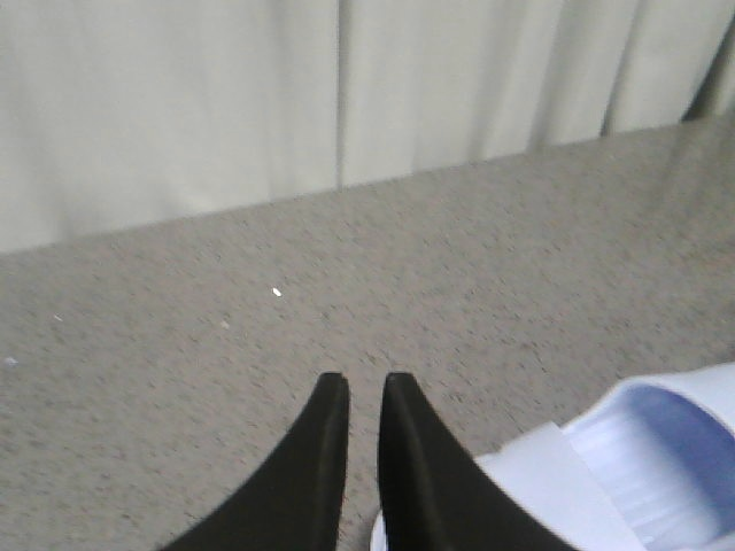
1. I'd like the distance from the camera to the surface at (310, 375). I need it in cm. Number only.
38.7
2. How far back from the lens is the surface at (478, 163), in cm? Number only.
65.0
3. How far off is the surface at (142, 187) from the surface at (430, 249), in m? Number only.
0.253
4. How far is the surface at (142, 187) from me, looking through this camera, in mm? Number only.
477
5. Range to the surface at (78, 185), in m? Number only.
0.450
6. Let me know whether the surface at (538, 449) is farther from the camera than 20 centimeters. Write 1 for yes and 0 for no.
1
